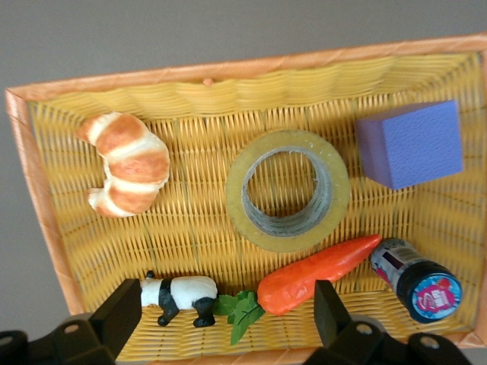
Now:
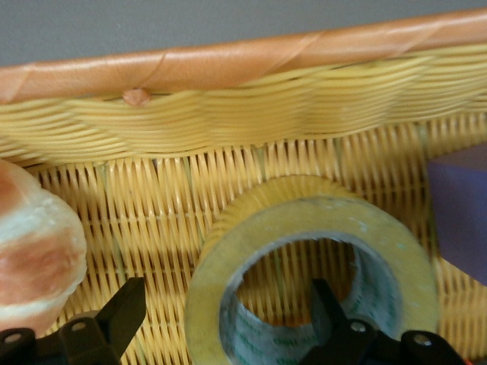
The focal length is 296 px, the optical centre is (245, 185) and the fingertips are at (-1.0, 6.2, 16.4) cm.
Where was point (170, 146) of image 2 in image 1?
[215, 109]
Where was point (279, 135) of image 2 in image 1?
[273, 104]
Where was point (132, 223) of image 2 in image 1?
[191, 154]
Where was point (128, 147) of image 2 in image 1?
[191, 110]
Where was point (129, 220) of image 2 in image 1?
[190, 152]
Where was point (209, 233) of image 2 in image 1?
[235, 158]
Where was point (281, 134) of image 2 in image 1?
[274, 103]
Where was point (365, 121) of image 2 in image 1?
[320, 97]
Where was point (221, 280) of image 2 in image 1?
[244, 170]
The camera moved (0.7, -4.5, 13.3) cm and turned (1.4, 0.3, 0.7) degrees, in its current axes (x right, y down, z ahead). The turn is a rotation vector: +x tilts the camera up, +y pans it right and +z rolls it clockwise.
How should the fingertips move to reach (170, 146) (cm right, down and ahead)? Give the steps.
Same point in image 1: (215, 109)
Lens distortion: small
With the camera's turn undone = (215, 109) rotated by (-1.4, -0.3, -0.7) degrees = (213, 117)
Parallax in x = 213 - 170 = 43 px
Pixels from centre = 213 - 245 = -32 px
Depth = (focal length · move right - pixels from centre · move ahead) / parallax = (296 · 0.7 - (-32) · 13.3) / 43 = (207.2 - (-425.6)) / 43 = 632.8 / 43 = 14.7 cm
Right of the camera = (x - centre x) · depth / focal length = (170 - 245) · 14.7 / 296 = -3.7 cm
Down from the camera = (y - centre y) · depth / focal length = (146 - 185) · 14.7 / 296 = -1.9 cm
Offset = (right, down, depth) - fingertips = (-3.7, -1.9, 14.7) - (-1.0, 6.2, 16.4) = (-2.7, -8.1, -1.7) cm
If I closed now, would that point be between the fingertips? no
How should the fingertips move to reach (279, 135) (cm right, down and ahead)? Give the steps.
Same point in image 1: (273, 104)
Lens distortion: small
With the camera's turn undone = (273, 104) rotated by (-1.4, -0.3, -0.7) degrees = (270, 111)
Parallax in y = 111 - 135 = -24 px
Pixels from centre = 111 - 185 = -74 px
Depth = (focal length · move down - pixels from centre · move ahead) / parallax = (296 · (-4.5) - (-74) · 13.3) / (-24) = (-1332 - (-984.2)) / (-24) = -347.8 / (-24) = 14.5 cm
Right of the camera = (x - centre x) · depth / focal length = (279 - 245) · 14.5 / 296 = 1.7 cm
Down from the camera = (y - centre y) · depth / focal length = (135 - 185) · 14.5 / 296 = -2.4 cm
Offset = (right, down, depth) - fingertips = (1.7, -2.4, 14.5) - (-1.0, 6.2, 16.4) = (2.7, -8.6, -1.9) cm
If I closed now, would that point be between the fingertips? no
